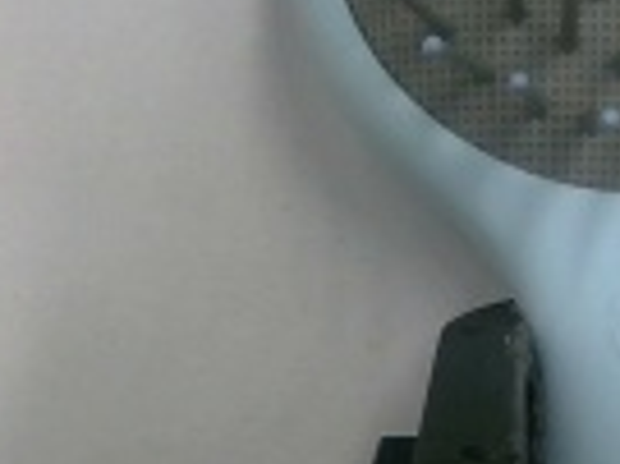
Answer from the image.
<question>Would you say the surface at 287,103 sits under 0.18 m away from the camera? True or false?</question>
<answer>true</answer>
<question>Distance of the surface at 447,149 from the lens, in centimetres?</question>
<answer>8.3</answer>
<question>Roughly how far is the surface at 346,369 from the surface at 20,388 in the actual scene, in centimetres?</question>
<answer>3.7</answer>
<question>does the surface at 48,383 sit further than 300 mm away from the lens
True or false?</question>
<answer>false</answer>
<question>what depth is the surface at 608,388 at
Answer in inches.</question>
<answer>3.0</answer>
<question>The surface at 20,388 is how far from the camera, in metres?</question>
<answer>0.122</answer>
